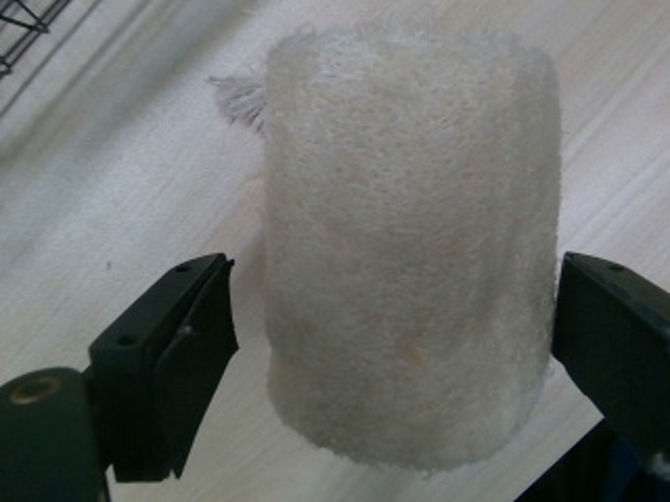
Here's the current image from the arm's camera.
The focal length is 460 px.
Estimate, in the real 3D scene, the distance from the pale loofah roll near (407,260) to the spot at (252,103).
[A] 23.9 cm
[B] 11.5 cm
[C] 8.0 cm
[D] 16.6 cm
C
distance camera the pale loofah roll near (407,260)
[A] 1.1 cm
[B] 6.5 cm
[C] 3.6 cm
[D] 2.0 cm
B
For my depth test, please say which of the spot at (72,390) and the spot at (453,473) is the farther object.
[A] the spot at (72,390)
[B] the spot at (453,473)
B
